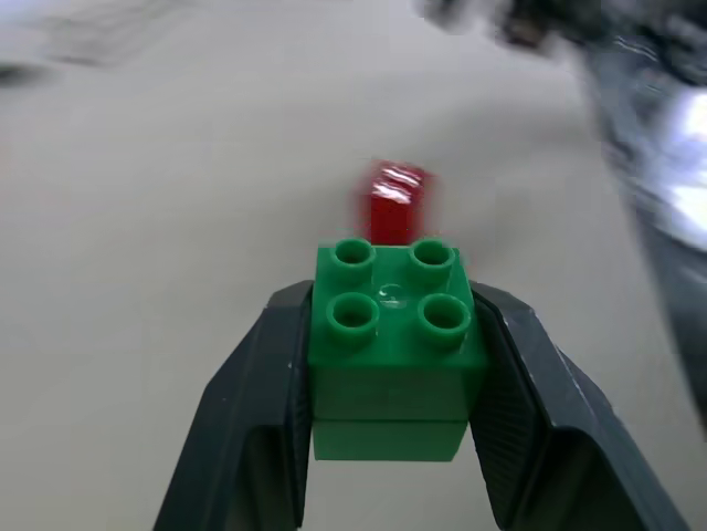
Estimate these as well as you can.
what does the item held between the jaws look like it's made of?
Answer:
It looks like it's made of plastic.
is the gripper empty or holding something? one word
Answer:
Holding
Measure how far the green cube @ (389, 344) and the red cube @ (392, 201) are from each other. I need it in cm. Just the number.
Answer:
15.4
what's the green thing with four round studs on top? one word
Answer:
Block
